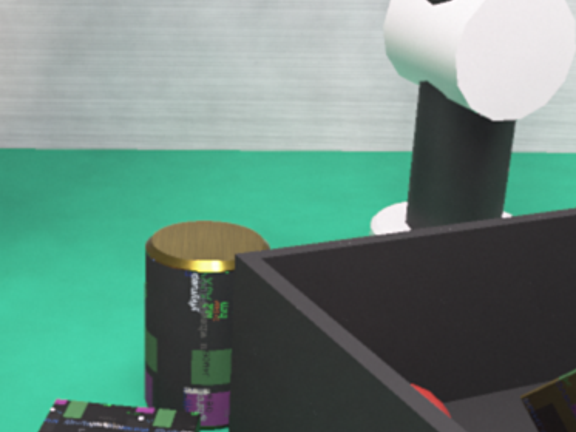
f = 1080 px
farther target (the spot at 437,212, the can seen at 192,317) = The spot at 437,212.
which farther the spot at 411,377 vs the spot at 13,252 = The spot at 13,252.
estimated depth of the spot at 400,361 = 65.8 cm.
depth of the spot at 227,428 = 64.7 cm.
the spot at 277,425 camera distance = 56.7 cm.
the spot at 277,425 to the can seen at 192,317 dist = 8.6 cm.
the spot at 13,252 to the spot at 400,361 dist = 38.0 cm.
